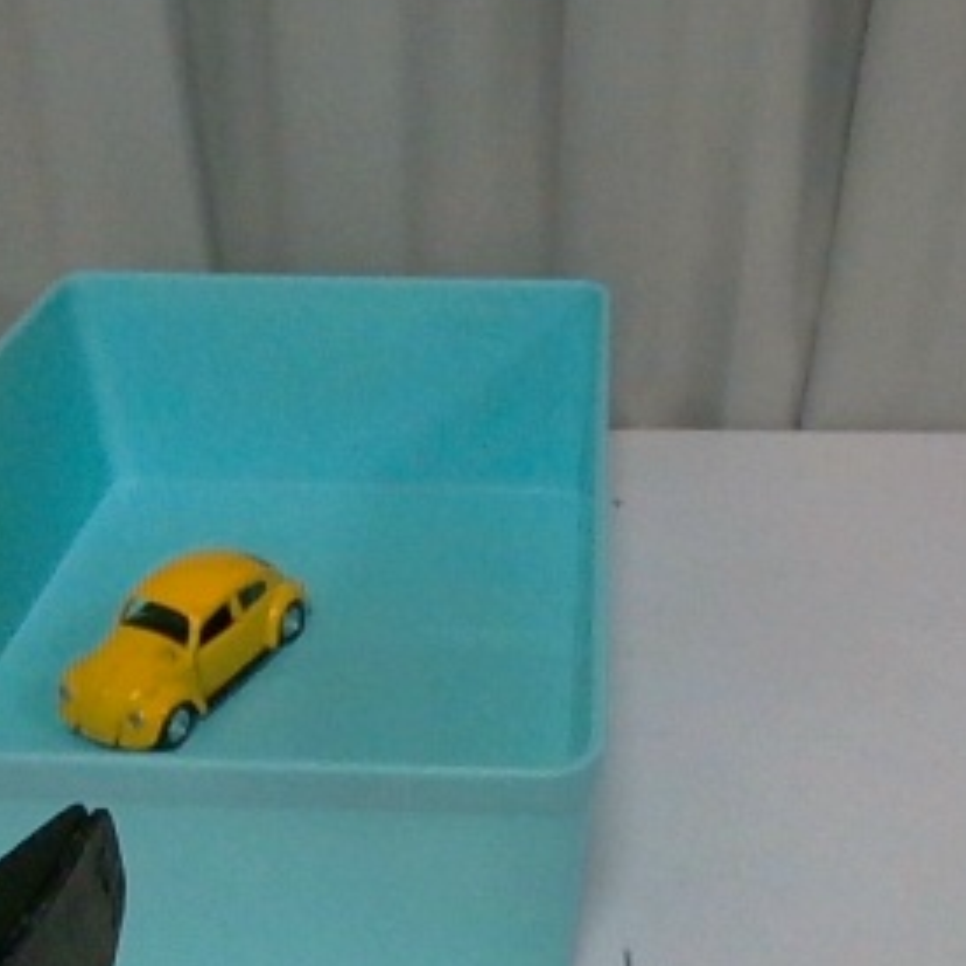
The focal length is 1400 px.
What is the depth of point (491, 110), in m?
0.602
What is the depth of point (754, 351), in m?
0.652
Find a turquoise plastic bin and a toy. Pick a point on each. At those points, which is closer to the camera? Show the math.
Turquoise plastic bin: at (180, 390), depth ≈ 61.7 cm
Toy: at (204, 617), depth ≈ 48.8 cm
Comparison: 48.8 < 61.7
Closer: toy
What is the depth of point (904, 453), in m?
0.716
